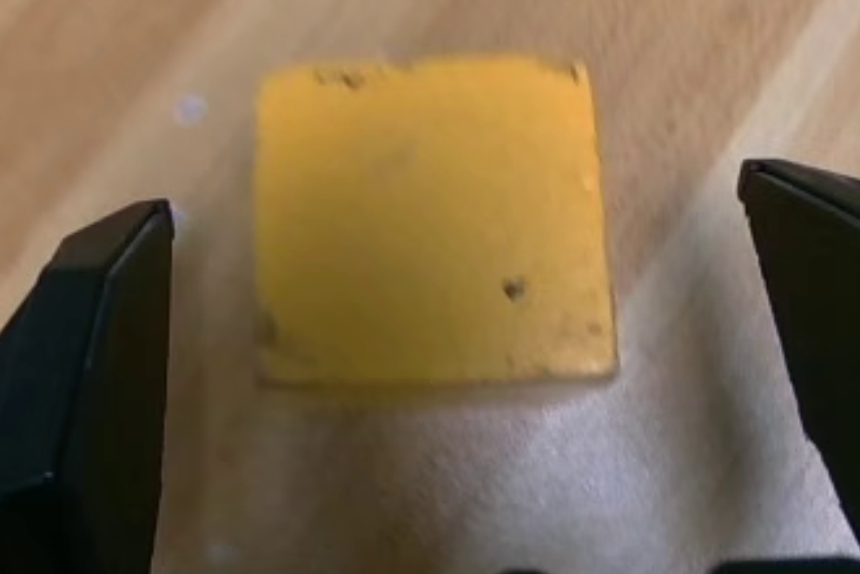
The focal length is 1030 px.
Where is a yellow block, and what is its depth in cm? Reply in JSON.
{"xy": [428, 228], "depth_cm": 11.4}
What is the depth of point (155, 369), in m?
0.111
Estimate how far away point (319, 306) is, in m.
0.113
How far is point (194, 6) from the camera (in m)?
0.168
